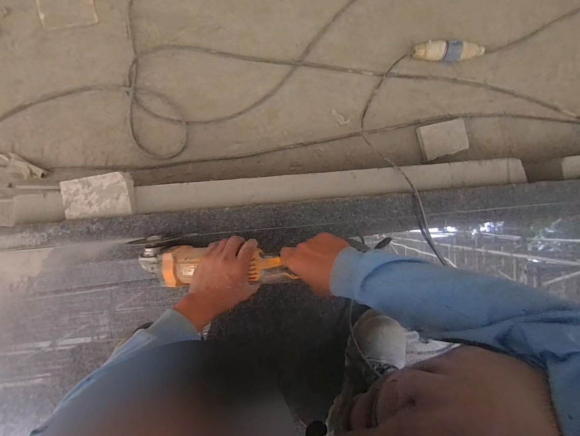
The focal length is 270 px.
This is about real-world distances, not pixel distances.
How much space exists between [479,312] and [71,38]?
1.081 m

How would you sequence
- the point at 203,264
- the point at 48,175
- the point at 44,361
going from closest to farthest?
the point at 203,264
the point at 44,361
the point at 48,175

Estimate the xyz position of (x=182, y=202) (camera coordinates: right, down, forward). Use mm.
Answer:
(-240, -35, 594)

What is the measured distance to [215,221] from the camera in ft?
1.844

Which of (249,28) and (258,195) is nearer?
(258,195)

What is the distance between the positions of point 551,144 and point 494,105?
213mm

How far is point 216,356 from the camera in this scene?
553mm

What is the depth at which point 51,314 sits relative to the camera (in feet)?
1.775

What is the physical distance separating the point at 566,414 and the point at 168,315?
0.409 metres

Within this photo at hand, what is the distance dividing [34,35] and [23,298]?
2.288ft

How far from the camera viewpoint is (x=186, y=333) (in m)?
0.375

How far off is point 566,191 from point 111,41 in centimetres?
119.7

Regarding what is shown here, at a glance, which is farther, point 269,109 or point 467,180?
point 269,109

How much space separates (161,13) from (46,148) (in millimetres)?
489

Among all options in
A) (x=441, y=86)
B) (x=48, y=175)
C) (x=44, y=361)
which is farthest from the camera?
(x=441, y=86)

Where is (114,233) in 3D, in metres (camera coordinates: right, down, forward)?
(-0.362, 0.033, 0.550)

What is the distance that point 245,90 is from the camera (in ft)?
2.474

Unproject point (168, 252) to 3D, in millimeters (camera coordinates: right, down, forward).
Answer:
(-220, 62, 482)

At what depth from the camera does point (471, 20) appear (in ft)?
2.665

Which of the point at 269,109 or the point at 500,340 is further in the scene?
the point at 269,109

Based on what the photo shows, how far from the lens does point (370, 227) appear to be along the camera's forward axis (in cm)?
58.4

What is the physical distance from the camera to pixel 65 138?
0.729m

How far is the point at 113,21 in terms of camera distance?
0.733 metres
